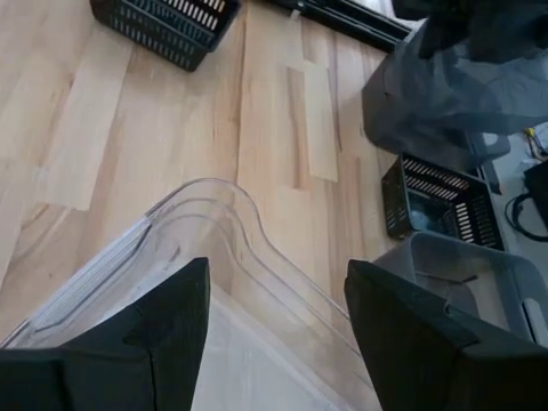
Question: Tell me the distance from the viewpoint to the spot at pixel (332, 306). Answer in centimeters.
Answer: Approximately 39.5 centimeters.

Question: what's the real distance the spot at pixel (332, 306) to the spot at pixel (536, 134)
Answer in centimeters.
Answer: Approximately 318.5 centimeters.

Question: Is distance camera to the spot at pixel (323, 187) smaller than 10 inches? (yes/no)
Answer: No.

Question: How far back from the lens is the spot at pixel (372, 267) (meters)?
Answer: Approximately 0.101 meters.

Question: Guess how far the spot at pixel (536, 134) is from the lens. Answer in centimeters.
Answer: Approximately 287.7 centimeters.

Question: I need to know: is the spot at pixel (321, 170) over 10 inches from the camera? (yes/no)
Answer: Yes.

